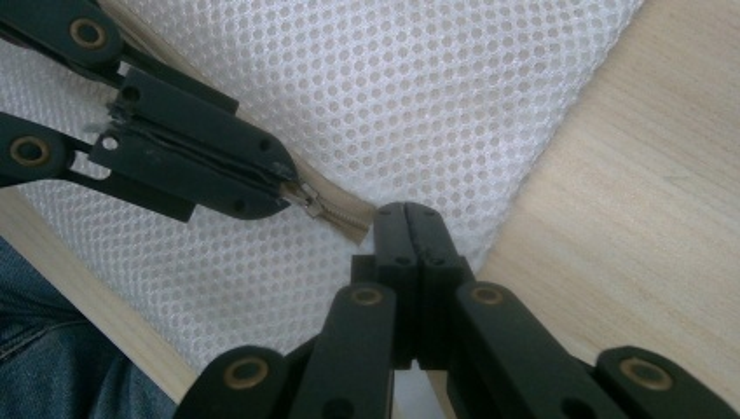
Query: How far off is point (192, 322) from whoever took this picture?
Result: ~11.8 cm.
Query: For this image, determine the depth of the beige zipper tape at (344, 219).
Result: ~11.3 cm.
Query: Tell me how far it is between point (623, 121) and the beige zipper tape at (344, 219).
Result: ~8.4 cm.
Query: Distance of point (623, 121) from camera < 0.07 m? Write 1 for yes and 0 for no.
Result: 0
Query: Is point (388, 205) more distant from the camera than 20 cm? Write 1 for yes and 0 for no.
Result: 0
